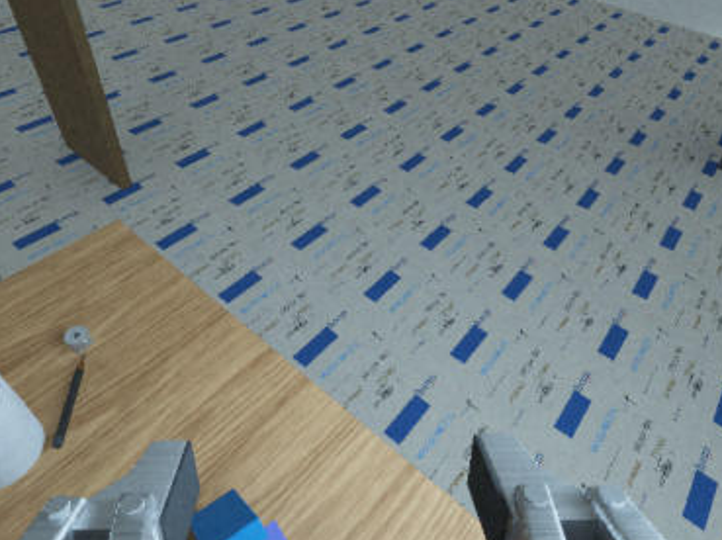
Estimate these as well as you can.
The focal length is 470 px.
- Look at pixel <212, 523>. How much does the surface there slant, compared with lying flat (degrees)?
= 52
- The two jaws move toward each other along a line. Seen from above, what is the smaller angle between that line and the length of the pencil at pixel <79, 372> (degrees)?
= 86
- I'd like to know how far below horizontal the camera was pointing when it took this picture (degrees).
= 47
